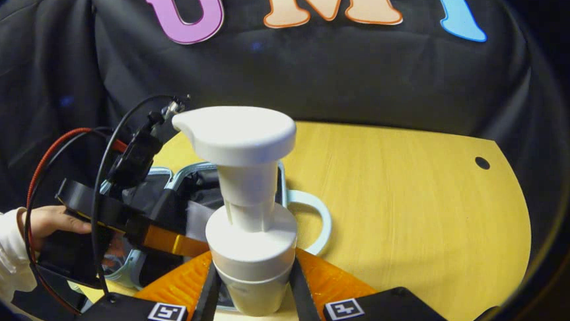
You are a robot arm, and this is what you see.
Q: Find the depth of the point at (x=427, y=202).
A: 13.8 in.
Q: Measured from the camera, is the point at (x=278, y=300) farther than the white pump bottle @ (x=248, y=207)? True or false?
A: True.
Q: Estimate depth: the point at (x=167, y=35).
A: 18.6 in.
